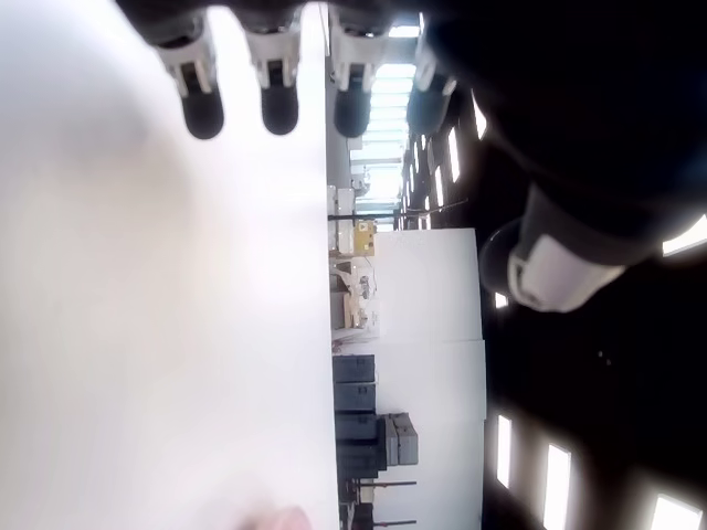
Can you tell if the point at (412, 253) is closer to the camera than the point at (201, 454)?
No.

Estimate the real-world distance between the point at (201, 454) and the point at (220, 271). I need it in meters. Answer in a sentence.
Measured point to point, the point at (201, 454) and the point at (220, 271) are 0.07 metres apart.

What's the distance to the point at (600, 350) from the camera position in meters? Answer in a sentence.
The depth of the point at (600, 350) is 2.72 metres.

